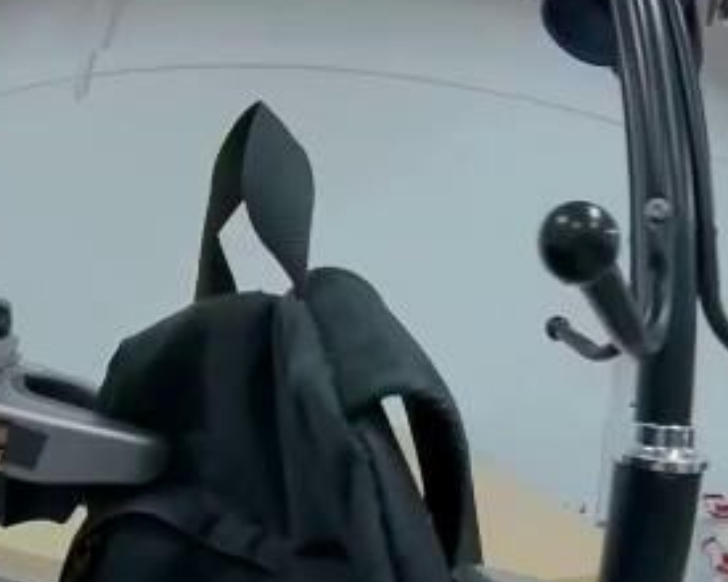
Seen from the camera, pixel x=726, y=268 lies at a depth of one hundred forty-three centimetres.
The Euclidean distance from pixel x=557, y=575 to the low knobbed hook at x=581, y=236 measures fifty-two centimetres.
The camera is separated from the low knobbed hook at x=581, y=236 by nine centimetres.
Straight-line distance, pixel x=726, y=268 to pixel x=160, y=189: two hundred forty-three centimetres.
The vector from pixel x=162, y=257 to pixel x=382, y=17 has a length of one hundred twenty-eight centimetres.
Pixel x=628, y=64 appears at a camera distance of twenty centimetres.
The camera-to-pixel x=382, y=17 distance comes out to one hundred fifty-eight centimetres.
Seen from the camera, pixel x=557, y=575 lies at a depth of thirty-nine centimetres.
